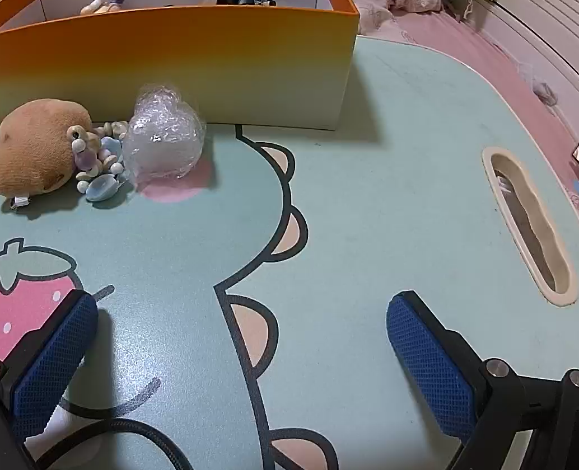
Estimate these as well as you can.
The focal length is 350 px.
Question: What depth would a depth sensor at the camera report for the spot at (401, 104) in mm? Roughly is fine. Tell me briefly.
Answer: 201 mm.

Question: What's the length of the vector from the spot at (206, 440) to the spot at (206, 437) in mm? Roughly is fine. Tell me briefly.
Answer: Estimated: 1 mm.

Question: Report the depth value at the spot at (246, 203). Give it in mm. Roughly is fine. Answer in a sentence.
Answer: It's about 144 mm away.

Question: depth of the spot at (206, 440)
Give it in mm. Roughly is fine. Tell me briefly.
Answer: About 91 mm from the camera.

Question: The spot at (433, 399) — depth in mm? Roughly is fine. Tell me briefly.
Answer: Estimated at 82 mm.

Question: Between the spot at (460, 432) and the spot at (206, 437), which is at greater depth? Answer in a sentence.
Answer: The spot at (206, 437), it's more distant.

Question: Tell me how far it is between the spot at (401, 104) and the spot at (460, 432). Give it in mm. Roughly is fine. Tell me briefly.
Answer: About 189 mm apart.

